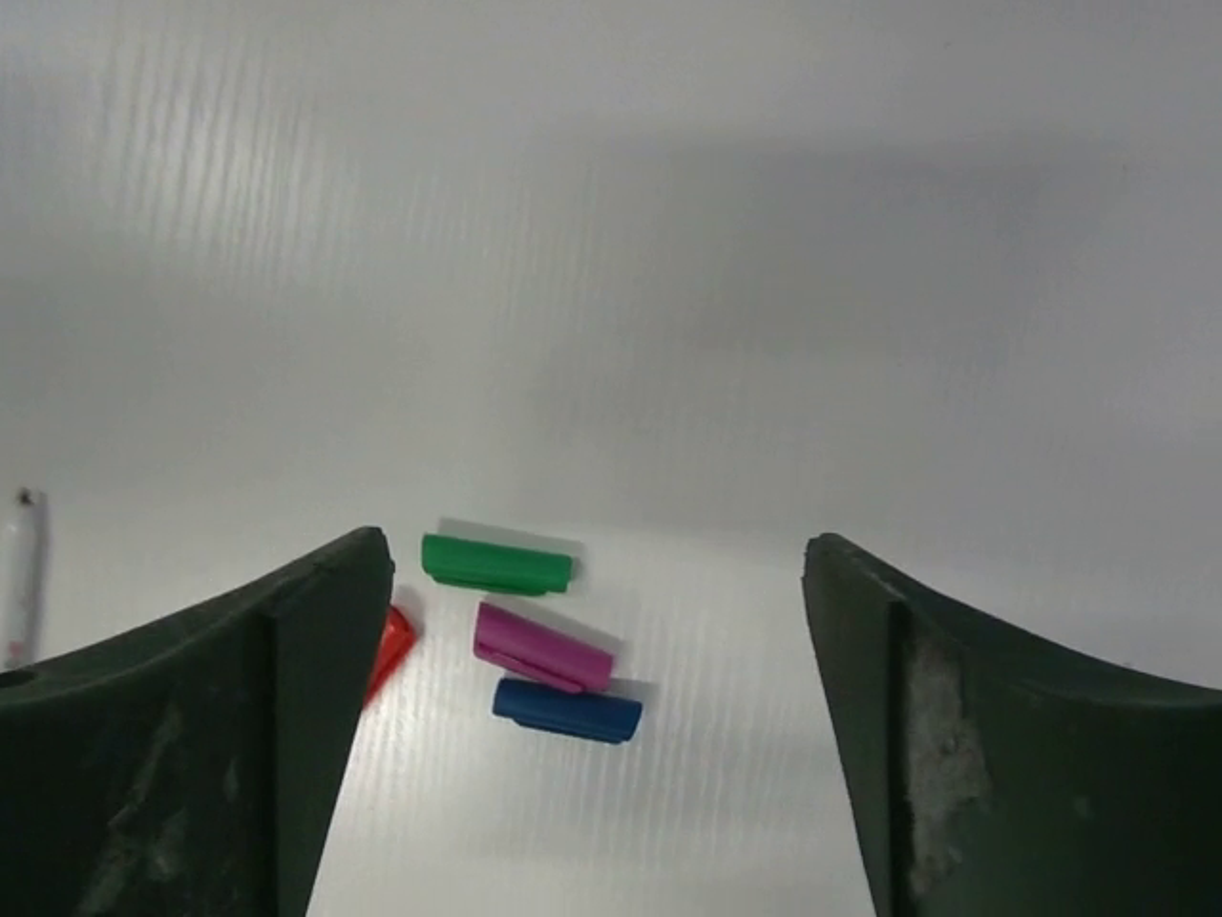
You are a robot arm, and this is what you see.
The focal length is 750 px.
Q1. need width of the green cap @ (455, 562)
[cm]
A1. 1.4 cm

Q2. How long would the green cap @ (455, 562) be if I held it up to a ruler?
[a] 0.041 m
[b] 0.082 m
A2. [a] 0.041 m

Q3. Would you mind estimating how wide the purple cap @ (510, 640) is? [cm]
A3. 1.4 cm

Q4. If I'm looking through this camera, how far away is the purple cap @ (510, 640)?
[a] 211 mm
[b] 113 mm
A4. [a] 211 mm

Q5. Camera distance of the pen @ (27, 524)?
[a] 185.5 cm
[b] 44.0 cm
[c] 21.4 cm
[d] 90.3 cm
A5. [c] 21.4 cm

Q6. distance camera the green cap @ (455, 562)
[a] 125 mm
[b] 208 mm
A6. [b] 208 mm

